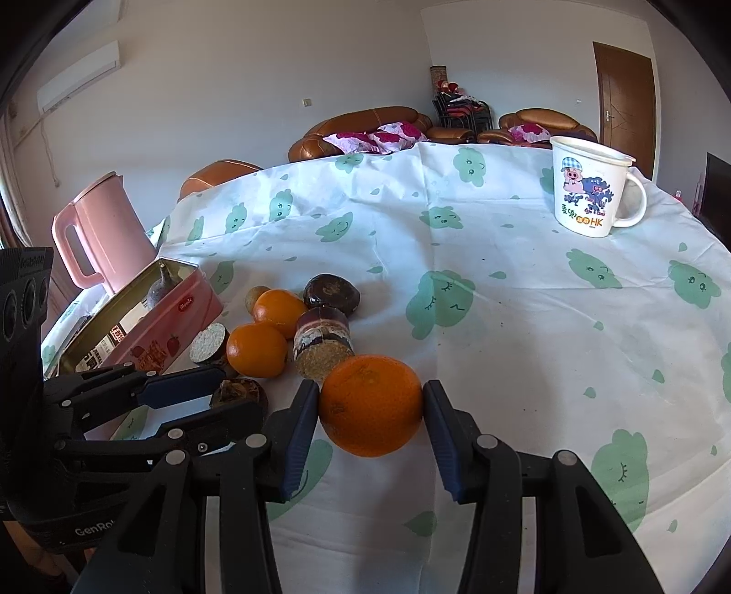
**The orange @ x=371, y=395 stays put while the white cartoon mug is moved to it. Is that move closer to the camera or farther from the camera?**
closer

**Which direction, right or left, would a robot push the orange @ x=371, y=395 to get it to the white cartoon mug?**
right

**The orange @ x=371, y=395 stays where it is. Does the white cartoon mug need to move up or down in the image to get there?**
down

